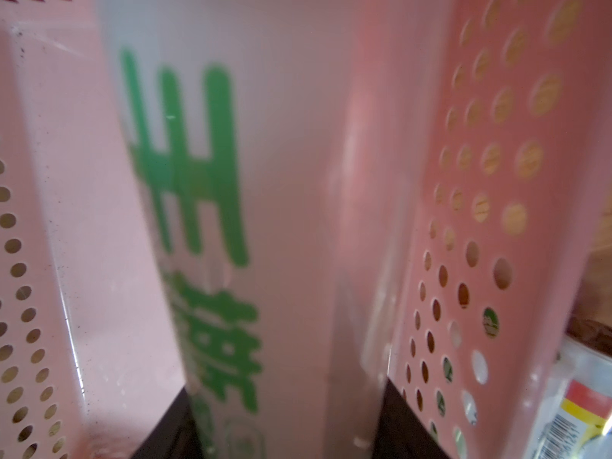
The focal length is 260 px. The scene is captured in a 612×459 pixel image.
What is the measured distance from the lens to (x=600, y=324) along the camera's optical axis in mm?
143

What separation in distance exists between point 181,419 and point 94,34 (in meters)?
0.179

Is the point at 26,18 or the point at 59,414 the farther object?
the point at 59,414

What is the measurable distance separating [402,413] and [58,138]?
0.213 m

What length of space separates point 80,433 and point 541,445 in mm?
299

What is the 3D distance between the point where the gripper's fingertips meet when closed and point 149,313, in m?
0.129

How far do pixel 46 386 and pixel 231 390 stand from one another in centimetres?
20.8

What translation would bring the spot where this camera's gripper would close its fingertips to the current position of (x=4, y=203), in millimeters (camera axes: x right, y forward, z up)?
(-173, 47, 63)

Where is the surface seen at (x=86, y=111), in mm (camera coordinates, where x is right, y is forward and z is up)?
(-127, 143, 64)

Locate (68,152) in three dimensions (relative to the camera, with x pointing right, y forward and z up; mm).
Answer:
(-144, 149, 44)

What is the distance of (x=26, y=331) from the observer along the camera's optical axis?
15.6 centimetres

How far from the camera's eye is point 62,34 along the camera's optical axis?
0.439ft

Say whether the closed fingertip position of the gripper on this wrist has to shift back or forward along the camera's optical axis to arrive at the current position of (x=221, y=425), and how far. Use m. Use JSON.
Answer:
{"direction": "back", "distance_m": 0.037}

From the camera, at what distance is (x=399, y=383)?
0.506 ft

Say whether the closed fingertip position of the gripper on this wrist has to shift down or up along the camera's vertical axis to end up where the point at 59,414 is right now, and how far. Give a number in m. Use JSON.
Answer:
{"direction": "down", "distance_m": 0.074}

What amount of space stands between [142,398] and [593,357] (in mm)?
269

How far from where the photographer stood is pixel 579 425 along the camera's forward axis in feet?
0.378

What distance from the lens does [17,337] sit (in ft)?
0.499

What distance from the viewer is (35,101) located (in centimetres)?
14.3

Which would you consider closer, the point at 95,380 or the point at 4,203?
the point at 4,203

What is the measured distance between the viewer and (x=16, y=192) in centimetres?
14.6

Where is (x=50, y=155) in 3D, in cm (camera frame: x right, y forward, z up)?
(-15.7, 15.1, 4.2)

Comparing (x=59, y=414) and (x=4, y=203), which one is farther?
(x=59, y=414)

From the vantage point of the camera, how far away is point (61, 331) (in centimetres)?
17.6

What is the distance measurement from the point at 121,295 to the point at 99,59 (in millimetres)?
134
